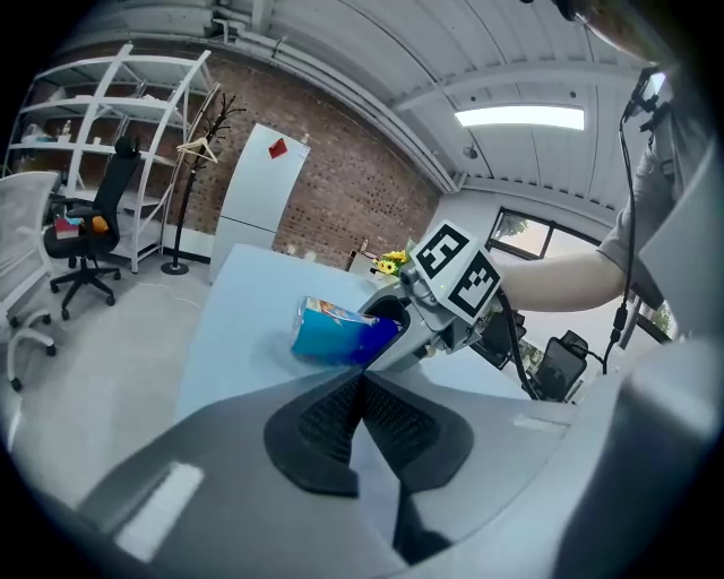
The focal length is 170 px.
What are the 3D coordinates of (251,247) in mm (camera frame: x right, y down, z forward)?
(-312, -108, 431)

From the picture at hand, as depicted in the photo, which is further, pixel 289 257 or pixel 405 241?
pixel 405 241

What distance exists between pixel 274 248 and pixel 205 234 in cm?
88.9

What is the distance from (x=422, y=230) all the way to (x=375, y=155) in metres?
1.74

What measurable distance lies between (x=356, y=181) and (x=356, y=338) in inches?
101.30

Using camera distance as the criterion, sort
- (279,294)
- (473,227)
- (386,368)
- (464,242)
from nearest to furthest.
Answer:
(464,242) < (386,368) < (279,294) < (473,227)

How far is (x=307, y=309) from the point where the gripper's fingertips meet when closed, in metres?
0.08

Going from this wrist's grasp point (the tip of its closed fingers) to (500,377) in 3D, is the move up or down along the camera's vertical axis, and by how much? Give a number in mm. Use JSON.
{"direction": "down", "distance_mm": 200}

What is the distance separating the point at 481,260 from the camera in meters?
0.13

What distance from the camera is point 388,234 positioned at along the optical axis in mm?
2935

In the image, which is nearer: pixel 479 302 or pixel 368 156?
pixel 479 302

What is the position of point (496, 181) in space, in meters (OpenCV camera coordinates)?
(2.305, -1.772, 2.183)

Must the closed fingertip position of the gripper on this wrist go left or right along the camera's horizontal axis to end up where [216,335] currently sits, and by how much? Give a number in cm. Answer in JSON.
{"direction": "left", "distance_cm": 15.9}

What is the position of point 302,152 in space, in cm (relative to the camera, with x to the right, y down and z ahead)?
(-52.4, -119.3, 125.1)

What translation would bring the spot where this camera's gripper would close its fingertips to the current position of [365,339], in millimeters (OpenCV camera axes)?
(-3, 7, 70)

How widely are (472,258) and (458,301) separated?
3.9 cm

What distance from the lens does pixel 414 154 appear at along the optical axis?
2.24 metres

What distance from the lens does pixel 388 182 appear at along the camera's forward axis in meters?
2.46

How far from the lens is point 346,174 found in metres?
2.11

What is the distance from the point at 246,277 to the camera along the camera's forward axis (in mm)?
278

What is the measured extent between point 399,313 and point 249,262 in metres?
0.34

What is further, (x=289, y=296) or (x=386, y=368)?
(x=289, y=296)

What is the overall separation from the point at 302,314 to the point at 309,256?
7.857 ft

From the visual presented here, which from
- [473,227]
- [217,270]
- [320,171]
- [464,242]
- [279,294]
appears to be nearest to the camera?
[464,242]

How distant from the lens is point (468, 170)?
2.42m

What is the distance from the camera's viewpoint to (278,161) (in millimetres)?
1199

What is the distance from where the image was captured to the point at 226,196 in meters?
1.12
